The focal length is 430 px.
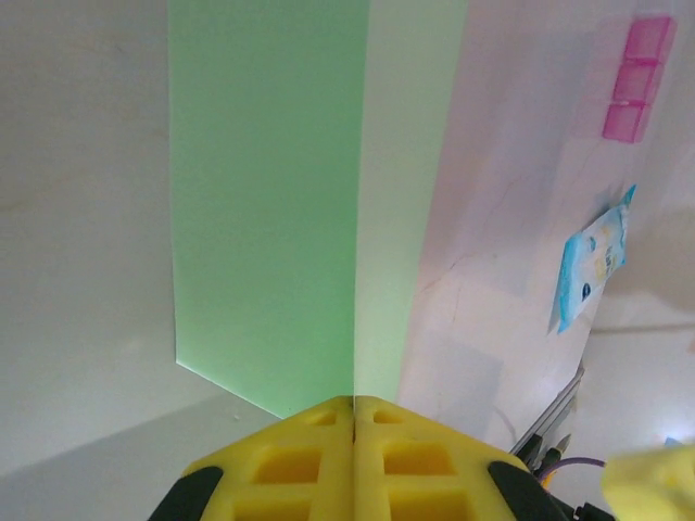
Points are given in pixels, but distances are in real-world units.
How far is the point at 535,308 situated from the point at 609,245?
0.138 meters

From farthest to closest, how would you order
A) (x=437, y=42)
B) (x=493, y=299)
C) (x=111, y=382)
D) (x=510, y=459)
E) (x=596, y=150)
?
(x=596, y=150) > (x=493, y=299) > (x=437, y=42) > (x=111, y=382) > (x=510, y=459)

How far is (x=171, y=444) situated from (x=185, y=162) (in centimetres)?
7.3

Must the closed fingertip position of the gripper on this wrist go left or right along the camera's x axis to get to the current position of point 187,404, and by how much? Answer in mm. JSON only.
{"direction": "left", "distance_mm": 44}

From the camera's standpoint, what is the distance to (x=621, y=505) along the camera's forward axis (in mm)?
155

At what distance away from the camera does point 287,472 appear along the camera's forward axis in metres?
0.073

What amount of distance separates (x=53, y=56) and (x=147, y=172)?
0.024 meters

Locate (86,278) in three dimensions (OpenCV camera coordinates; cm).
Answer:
(-5.2, 0.4, 8.4)

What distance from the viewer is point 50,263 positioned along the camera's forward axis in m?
0.078

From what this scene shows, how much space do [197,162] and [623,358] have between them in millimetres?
719

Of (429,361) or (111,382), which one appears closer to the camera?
(111,382)

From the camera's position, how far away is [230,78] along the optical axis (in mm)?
86

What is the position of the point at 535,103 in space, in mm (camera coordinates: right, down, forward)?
(98, -81, 221)

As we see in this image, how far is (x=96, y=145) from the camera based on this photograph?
7.8 cm

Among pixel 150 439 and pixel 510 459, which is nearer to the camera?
pixel 510 459

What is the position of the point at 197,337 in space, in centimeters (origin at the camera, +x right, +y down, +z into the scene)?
(-3.7, 1.9, 10.3)

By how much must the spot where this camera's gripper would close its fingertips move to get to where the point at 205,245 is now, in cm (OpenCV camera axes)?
(-3.3, -3.8, 0.2)

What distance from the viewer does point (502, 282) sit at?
0.866 feet

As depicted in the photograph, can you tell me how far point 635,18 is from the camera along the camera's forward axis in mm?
307

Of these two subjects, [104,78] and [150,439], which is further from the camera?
[150,439]

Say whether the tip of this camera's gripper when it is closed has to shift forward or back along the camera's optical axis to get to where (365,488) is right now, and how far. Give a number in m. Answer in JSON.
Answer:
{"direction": "back", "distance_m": 0.036}

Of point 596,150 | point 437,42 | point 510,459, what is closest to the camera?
point 510,459

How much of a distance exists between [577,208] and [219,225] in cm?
33.2

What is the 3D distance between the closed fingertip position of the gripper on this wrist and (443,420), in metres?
0.186

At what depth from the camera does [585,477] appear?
0.683 metres

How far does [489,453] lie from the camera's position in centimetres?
6.6

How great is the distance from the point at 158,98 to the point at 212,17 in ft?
0.061
